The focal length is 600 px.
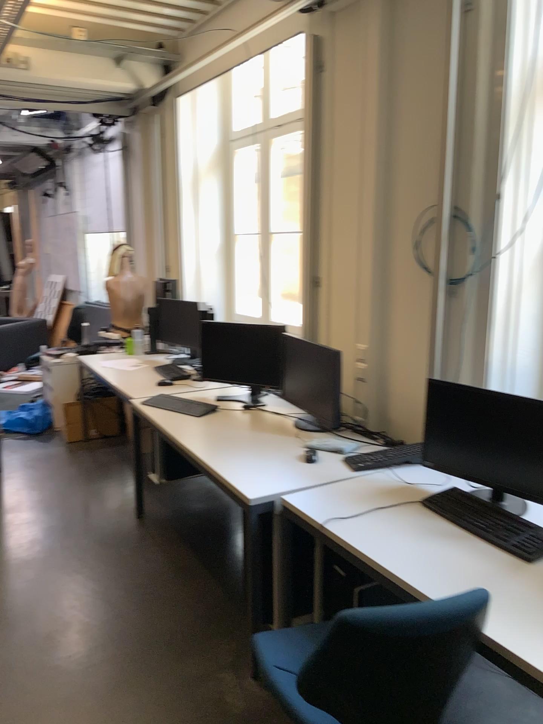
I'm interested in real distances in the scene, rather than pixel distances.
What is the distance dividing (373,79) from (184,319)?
7.70ft

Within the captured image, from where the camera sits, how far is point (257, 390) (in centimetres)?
342

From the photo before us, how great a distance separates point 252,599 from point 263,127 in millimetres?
3583

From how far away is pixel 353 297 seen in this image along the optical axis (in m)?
3.15

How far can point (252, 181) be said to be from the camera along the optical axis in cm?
485

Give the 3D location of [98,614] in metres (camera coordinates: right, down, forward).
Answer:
(-0.76, 1.16, 2.68)

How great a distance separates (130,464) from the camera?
14.7 feet

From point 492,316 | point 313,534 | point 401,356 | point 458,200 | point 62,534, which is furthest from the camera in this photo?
point 62,534

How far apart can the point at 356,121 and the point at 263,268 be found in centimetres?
103

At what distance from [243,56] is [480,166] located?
2.24m

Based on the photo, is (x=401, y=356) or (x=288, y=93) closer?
(x=401, y=356)

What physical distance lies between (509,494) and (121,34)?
434 centimetres

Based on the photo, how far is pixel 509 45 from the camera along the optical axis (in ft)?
7.79

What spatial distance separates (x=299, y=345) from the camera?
3.04 metres

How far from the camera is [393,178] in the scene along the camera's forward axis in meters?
2.82

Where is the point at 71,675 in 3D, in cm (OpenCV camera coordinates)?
(-76, 123, 230)

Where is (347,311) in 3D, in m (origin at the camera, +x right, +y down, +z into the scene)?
(0.41, -0.23, 3.20)

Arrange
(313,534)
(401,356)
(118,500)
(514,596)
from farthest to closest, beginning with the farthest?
1. (118,500)
2. (401,356)
3. (313,534)
4. (514,596)

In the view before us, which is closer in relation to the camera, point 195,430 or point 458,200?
point 458,200

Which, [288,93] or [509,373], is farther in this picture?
[288,93]

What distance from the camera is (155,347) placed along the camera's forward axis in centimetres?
477

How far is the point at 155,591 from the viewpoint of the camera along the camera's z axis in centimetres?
285

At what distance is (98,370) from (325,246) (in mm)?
2116
